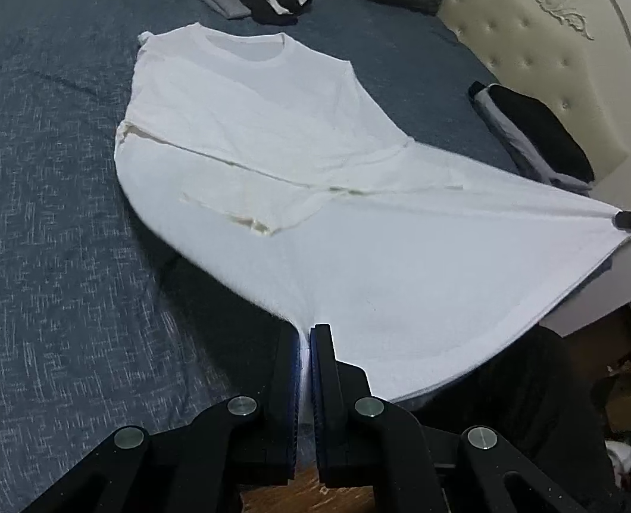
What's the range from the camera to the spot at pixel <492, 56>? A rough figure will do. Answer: ~106 cm
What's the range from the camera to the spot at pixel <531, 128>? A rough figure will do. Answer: ~75 cm
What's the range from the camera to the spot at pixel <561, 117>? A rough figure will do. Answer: ~92 cm
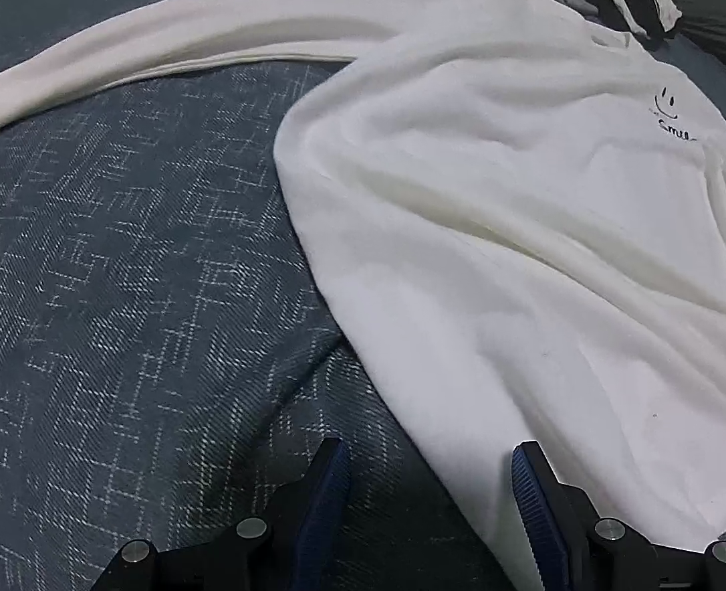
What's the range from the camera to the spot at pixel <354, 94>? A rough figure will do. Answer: ~19 cm
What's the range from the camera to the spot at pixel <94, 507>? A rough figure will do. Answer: ~10 cm
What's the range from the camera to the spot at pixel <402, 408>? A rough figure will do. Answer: ~13 cm
